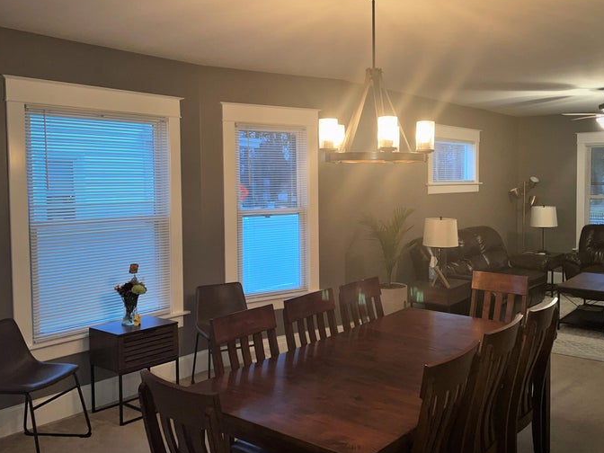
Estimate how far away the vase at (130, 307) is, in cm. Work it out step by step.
Edges: (131, 293), (128, 325)
Real span ≈ 22.6 cm
Apparent span = √((131 - 128)² + (325 - 293)²) = 32 px
Focal length ≈ 580 px
Distance from the camera = focal length × real span / apparent span = 580 × 22.6 / 32 = 409.6 cm
